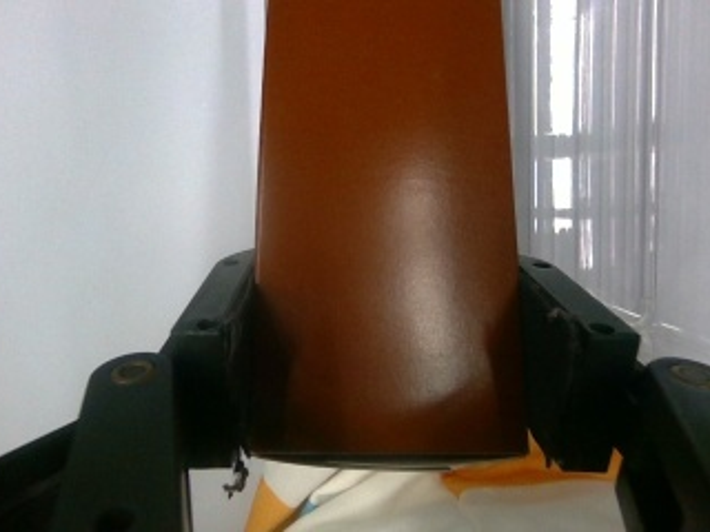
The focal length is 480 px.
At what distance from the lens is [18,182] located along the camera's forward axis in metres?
0.225

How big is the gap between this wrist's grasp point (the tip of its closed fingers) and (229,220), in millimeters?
131

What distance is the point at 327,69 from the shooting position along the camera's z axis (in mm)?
94

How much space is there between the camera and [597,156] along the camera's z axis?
219 mm

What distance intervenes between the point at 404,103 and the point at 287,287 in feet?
0.138

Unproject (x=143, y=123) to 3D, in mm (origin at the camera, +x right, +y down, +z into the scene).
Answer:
(-100, -68, 222)

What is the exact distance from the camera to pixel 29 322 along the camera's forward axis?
229mm

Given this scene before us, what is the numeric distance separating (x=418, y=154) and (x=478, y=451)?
2.18 inches

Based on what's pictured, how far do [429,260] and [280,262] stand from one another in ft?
0.091

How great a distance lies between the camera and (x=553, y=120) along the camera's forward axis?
21.8 centimetres

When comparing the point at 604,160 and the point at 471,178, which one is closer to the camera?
the point at 471,178

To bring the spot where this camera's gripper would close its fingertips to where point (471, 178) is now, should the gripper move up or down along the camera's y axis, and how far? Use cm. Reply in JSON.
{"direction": "up", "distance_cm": 2.3}

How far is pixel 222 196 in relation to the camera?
0.223 m

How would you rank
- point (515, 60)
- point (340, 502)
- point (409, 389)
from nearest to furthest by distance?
point (409, 389) → point (340, 502) → point (515, 60)

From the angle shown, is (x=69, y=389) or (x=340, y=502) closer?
(x=340, y=502)

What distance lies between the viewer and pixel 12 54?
22.1 cm

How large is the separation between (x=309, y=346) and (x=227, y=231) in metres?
0.149

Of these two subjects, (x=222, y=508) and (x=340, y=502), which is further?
(x=222, y=508)

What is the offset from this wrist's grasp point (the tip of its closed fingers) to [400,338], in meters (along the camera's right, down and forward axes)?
(0.005, 0.007, -0.024)

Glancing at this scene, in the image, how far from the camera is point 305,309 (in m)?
0.089

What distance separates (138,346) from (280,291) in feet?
0.562

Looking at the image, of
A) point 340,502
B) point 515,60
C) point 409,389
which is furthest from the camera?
point 515,60

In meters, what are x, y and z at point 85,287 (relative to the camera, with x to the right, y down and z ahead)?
(-0.131, 0.010, 0.228)

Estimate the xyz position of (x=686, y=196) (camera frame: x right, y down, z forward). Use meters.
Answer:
(0.147, -0.031, 0.219)

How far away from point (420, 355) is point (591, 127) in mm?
178

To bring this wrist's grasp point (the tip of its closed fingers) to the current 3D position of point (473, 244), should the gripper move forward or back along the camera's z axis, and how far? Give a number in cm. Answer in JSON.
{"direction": "back", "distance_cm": 2.2}

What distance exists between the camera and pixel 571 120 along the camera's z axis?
21.8 centimetres
